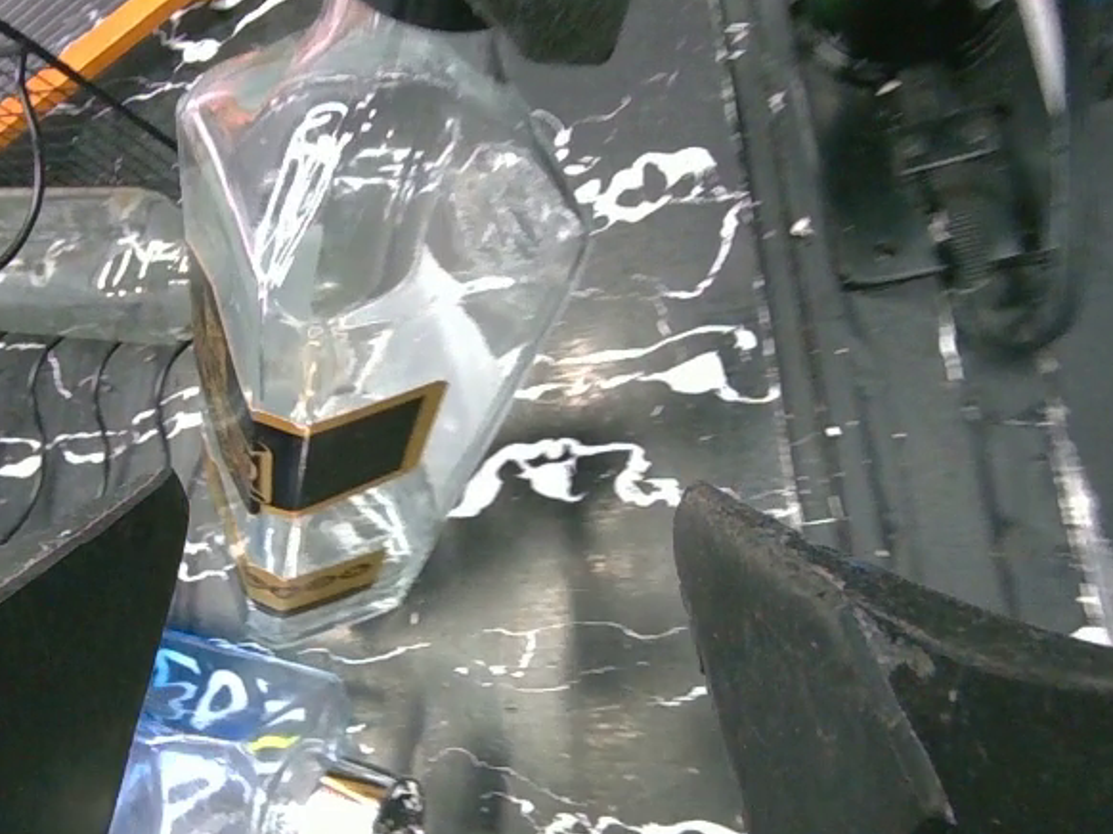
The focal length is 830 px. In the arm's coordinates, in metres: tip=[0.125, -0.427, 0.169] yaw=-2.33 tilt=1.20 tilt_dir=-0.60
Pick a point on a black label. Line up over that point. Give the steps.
Black label: at (297, 467)
Spot straight below the gripper: (591, 569)
Error right in the image ≈ -0.020 m
Error up in the image ≈ 0.005 m
Image right, in the arm's axes = (cos(yaw), sin(yaw)) = (cos(-2.33), sin(-2.33)) = (-0.688, -0.725)
Image up, in the arm's axes = (-sin(yaw), cos(yaw)) = (0.725, -0.688)
Move = error right × image right + error up × image up = -0.020 × (-0.688, -0.725) + 0.005 × (0.725, -0.688) = (0.017, 0.011) m
New position = tip + move = (0.125, -0.427) + (0.017, 0.011) = (0.142, -0.416) m
Distance to move = √(0.017² + 0.011²) = 0.02025 m
Lined up before moving (within 0.02 m)? 0.02025 ≥ 0.02, so no
